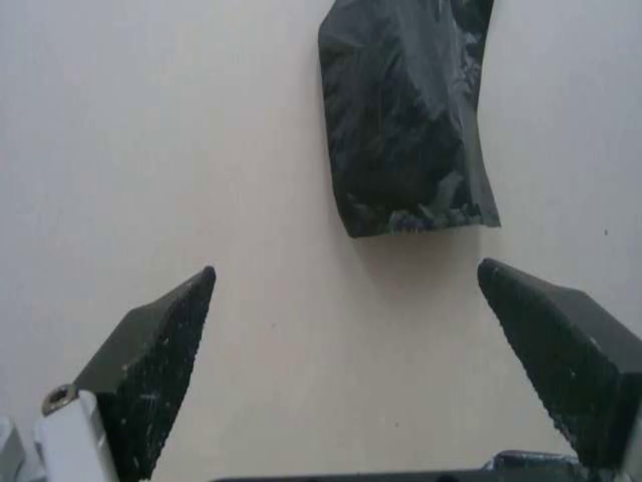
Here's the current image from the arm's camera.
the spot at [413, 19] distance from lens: 17.2 inches
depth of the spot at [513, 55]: 19.8 inches
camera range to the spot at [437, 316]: 22.0 inches
